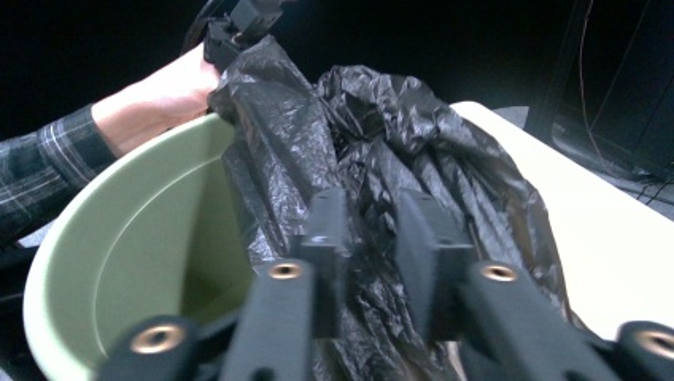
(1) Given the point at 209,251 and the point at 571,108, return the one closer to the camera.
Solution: the point at 209,251
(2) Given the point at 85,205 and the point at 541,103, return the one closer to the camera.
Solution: the point at 85,205
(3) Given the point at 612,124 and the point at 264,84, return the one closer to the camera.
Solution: the point at 264,84
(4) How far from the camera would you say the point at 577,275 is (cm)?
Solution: 34.1 centimetres
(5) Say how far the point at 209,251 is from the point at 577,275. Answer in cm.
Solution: 34.9 centimetres
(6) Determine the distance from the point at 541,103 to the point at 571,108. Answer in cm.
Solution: 11.4 centimetres
